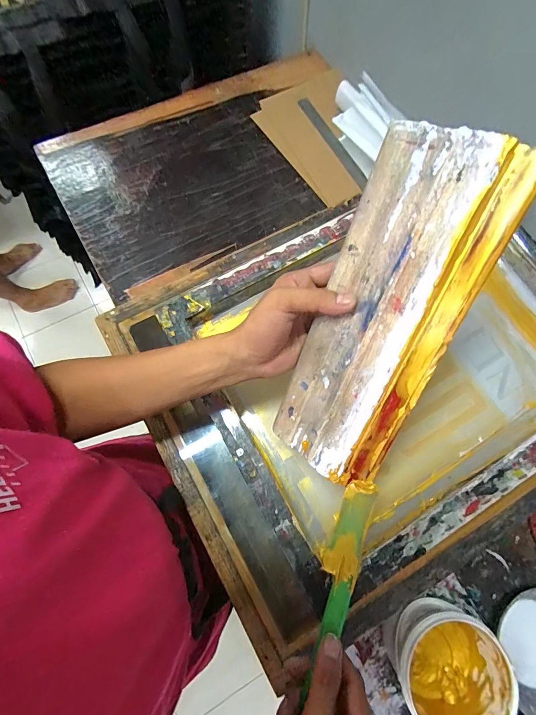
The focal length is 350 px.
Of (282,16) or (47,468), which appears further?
(282,16)

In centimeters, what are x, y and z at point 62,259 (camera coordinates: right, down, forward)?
(-90.7, -42.7, 162.5)

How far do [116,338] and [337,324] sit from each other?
12.95 inches

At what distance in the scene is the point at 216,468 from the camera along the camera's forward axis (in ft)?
1.414

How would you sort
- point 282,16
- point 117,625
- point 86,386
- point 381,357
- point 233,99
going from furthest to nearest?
point 282,16
point 233,99
point 86,386
point 381,357
point 117,625

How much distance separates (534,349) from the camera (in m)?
0.464

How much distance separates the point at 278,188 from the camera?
76.3cm

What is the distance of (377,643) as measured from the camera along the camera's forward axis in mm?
480

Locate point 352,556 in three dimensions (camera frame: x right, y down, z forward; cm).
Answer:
(7.9, 18.5, 31.1)

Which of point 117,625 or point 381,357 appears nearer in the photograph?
point 117,625

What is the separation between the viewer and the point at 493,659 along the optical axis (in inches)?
15.50

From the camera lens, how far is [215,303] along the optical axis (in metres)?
0.470

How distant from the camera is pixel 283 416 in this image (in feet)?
1.191

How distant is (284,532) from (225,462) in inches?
4.32

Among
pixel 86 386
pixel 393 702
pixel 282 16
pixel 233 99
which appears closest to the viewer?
pixel 86 386

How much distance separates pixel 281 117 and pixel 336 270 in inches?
28.91

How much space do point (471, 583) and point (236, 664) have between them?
3.255 feet

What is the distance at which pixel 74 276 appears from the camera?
164.4 centimetres

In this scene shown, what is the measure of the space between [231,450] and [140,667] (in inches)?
8.34

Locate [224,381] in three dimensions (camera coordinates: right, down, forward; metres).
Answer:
(-0.042, 0.025, 0.347)

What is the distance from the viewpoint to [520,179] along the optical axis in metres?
0.221

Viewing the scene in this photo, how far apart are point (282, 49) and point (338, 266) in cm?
105.3

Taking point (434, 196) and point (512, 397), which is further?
point (512, 397)
